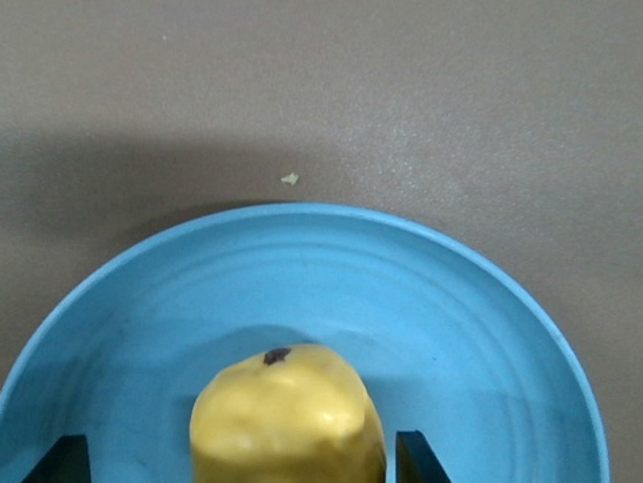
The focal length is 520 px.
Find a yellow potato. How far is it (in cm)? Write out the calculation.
Pixel: (288, 470)
Edges: (191, 460), (385, 460)
Size in the image = 385 − 191 = 194 px
True size ≈ 5.4 cm
Distance from the camera = focal length × true size / size in the image = 520 × 5.4 / 194 = 14.5 cm
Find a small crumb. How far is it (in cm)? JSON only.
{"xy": [288, 178], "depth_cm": 16.7}
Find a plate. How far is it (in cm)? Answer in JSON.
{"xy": [288, 268], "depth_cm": 16.4}
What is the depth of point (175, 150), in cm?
16.6
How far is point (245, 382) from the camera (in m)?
0.143
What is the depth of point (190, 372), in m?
0.168
